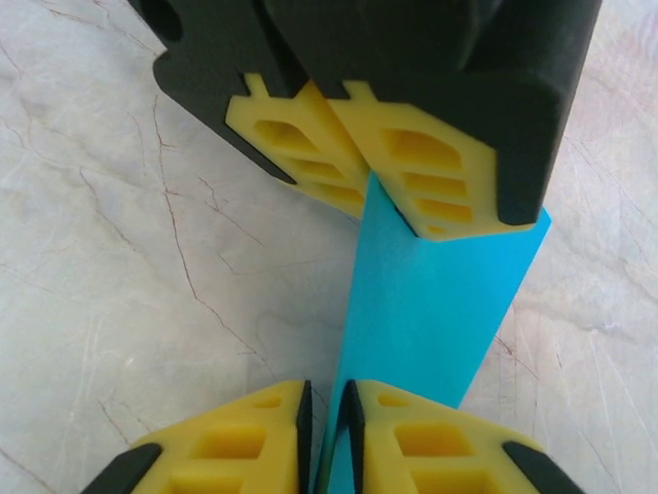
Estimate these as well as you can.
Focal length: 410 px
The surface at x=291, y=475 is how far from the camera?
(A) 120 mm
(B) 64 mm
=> B
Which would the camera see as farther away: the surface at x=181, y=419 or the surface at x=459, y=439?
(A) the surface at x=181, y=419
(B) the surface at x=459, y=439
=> A
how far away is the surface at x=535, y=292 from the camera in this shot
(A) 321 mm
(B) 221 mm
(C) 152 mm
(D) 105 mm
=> C
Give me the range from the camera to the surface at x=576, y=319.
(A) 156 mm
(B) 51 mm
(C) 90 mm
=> A
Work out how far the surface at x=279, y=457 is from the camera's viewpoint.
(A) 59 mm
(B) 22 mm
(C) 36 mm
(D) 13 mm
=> A
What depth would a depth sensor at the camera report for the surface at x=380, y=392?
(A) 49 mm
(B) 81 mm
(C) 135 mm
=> B
